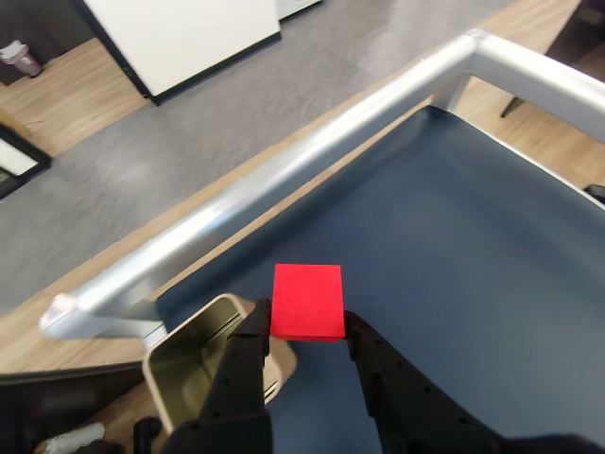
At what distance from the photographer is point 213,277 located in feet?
0.785

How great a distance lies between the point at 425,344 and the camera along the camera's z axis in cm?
20.2

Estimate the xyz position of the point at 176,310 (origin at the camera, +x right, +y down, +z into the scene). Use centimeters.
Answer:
(-11.8, 8.2, 22.9)

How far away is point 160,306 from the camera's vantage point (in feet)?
0.747

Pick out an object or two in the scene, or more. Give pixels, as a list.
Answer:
- red cube (308,303)

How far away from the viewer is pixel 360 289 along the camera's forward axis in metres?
0.219

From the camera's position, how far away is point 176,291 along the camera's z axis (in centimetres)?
23.7

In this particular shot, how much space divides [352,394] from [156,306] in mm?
193

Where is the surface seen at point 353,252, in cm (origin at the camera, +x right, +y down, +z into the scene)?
(5.7, 2.5, 23.0)

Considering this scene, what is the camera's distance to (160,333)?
219mm

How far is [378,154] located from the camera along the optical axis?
0.263 metres

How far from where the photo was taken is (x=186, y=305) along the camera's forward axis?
0.757 feet

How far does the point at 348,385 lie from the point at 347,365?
0.050 ft
